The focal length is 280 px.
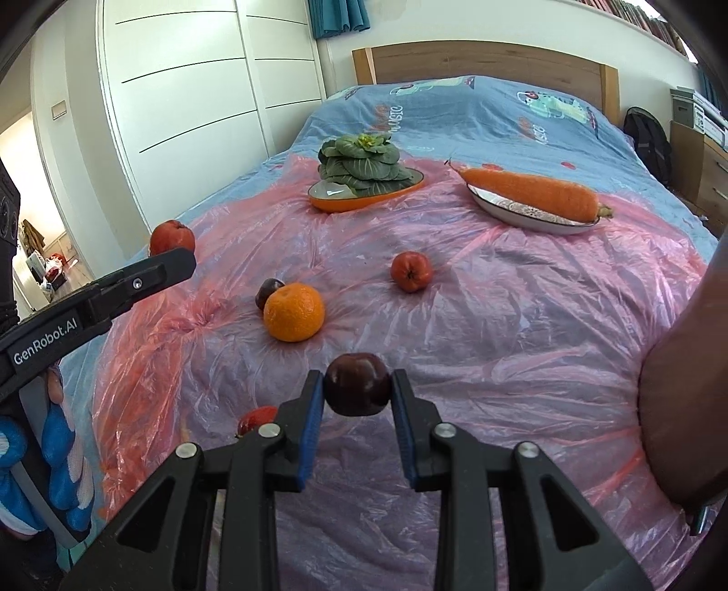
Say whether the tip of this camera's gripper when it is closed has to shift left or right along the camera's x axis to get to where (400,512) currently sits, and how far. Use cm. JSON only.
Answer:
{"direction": "right", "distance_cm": 2.0}

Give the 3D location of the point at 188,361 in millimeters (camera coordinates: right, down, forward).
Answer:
(-132, 44, 189)

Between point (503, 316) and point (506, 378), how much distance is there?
4.6 centimetres

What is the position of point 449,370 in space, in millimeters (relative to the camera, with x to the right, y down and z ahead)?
(54, 38, 153)

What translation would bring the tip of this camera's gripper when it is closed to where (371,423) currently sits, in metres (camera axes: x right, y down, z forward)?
(0.007, 0.028, 0.014)

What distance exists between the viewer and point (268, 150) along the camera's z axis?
46.52 inches

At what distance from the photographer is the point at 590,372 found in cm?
12.5

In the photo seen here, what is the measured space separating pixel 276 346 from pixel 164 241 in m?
0.11

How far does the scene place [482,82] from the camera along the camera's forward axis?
2.449 ft

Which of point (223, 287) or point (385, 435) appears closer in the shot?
point (385, 435)

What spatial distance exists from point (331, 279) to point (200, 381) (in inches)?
5.33

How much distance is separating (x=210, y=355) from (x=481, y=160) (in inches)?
22.35

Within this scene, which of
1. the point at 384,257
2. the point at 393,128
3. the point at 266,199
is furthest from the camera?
the point at 393,128

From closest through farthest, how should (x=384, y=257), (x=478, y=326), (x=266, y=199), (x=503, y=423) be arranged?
1. (x=503, y=423)
2. (x=478, y=326)
3. (x=384, y=257)
4. (x=266, y=199)

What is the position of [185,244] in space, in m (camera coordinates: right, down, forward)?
(-0.096, -0.034, 0.135)

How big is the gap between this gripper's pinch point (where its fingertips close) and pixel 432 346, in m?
0.06

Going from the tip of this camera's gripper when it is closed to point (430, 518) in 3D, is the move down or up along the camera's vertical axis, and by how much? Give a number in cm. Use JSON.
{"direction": "down", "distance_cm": 6.1}

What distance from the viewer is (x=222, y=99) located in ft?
2.78

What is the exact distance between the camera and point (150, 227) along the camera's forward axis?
76.1 cm

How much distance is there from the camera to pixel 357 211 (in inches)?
12.48

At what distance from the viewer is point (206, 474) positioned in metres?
0.06

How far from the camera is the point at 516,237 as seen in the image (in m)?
0.23

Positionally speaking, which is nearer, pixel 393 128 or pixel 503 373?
pixel 503 373

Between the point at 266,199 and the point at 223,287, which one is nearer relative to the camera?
the point at 223,287

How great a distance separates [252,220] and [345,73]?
1.68 meters

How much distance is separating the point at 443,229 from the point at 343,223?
11.0 centimetres

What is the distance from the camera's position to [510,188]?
284 millimetres
